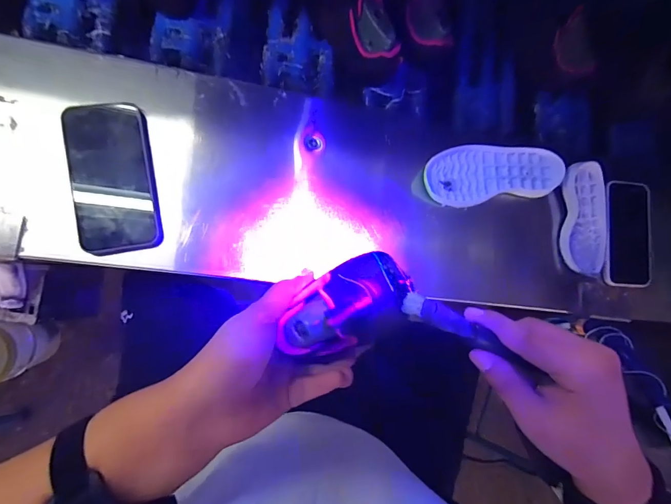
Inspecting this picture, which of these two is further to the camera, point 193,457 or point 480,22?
point 480,22

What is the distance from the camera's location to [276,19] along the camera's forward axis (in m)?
0.531

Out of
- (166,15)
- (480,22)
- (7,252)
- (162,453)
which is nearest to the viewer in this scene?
(162,453)

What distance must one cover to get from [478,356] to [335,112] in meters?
0.514

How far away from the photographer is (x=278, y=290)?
28.8 centimetres

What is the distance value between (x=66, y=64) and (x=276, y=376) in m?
0.423

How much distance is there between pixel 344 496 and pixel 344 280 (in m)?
0.209

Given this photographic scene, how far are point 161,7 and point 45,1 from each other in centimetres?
13.4

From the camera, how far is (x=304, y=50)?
526mm

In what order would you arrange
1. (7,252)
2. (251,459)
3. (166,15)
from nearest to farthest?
(251,459) → (7,252) → (166,15)

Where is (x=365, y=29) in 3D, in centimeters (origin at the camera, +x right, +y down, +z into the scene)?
(4.0, -28.3, 47.7)

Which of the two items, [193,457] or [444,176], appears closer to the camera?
[193,457]

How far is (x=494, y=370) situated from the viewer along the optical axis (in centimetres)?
26.2

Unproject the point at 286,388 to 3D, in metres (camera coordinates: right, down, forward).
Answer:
(-0.037, 0.106, 0.296)

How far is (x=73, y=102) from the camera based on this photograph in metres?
0.444

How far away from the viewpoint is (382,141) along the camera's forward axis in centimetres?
70.5

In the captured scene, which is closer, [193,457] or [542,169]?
[193,457]

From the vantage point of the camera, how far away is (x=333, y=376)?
0.884 feet

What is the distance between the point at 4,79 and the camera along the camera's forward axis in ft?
1.419

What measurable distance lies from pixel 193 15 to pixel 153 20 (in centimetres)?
5.0

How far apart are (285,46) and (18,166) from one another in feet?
1.140

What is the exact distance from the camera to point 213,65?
512mm

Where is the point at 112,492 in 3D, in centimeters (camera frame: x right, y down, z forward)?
(-13.1, 14.2, 23.0)
